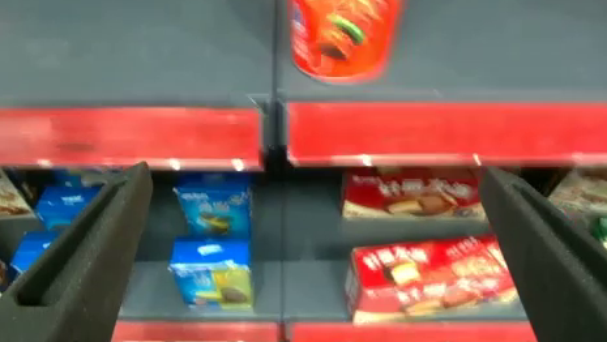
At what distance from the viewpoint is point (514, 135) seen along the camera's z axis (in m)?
0.29

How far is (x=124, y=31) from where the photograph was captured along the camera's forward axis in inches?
13.74

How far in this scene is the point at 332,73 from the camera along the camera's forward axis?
0.28 meters

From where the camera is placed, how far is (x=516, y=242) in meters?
0.10

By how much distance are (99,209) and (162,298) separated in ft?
1.73

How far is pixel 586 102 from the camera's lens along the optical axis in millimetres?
281

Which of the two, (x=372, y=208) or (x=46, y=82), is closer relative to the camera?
(x=46, y=82)

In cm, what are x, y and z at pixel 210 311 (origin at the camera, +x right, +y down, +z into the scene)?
(-12.7, 19.1, 56.4)

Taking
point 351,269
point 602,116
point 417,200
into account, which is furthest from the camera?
point 417,200

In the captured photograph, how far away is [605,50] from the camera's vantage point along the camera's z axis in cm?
31.3

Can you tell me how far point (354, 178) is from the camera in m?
0.61

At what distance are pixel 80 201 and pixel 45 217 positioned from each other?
4.8cm

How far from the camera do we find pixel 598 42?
1.043 ft

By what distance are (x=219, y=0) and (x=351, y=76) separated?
16.4 cm

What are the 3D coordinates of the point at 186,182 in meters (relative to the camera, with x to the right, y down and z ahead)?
(-0.159, 0.015, 0.565)

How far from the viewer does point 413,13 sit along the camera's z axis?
341 millimetres

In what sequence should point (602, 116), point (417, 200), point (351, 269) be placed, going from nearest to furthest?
point (602, 116) < point (351, 269) < point (417, 200)

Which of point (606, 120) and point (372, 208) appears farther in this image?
point (372, 208)

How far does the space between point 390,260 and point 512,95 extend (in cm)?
28.7

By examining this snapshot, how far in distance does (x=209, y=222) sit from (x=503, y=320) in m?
0.43

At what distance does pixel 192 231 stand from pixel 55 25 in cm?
33.6

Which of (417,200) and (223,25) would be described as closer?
(223,25)

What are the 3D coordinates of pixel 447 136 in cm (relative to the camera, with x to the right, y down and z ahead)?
(9.4, -2.3, 28.5)
